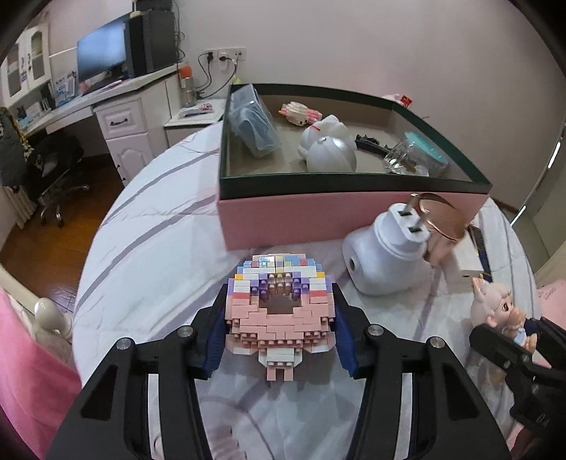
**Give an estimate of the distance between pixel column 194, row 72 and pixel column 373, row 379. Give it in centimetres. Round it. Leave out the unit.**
151

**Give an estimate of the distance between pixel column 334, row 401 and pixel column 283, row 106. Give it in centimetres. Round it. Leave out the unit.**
33

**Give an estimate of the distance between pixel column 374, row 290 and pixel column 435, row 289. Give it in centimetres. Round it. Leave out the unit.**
7

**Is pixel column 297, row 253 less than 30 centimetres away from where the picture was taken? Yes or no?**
Yes.

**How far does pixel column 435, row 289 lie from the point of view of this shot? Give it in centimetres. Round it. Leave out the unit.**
14

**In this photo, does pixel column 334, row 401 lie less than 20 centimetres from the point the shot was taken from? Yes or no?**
Yes.

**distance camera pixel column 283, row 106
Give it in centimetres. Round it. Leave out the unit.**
28

